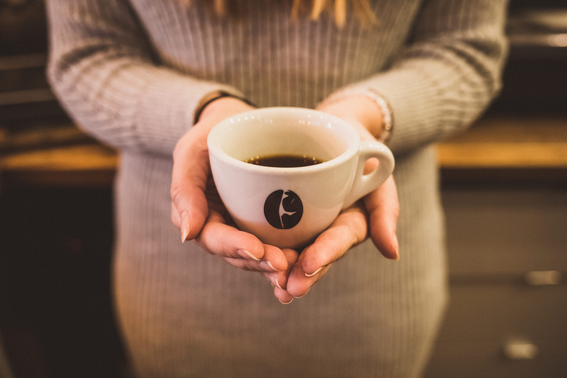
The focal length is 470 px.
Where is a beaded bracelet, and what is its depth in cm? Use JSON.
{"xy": [376, 101], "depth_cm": 37.5}
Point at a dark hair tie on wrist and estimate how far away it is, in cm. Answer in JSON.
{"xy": [215, 98], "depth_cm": 36.7}
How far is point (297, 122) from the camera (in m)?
0.330
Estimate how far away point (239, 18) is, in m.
0.413
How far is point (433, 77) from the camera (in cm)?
41.6
